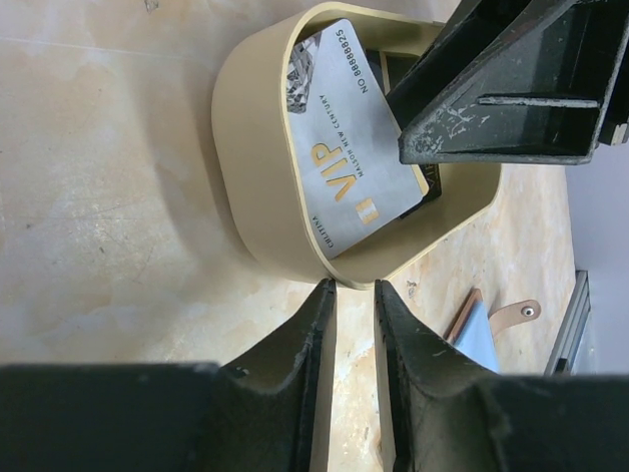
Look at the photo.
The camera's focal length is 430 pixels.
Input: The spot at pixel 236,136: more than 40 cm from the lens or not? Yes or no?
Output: No.
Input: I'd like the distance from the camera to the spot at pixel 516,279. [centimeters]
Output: Depth: 42.3 cm.
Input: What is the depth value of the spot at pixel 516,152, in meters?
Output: It's about 0.164 m away.
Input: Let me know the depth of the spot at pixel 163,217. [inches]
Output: Roughly 5.8 in.
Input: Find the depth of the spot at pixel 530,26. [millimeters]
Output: About 143 mm from the camera.
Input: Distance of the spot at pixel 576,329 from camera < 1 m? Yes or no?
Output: Yes.
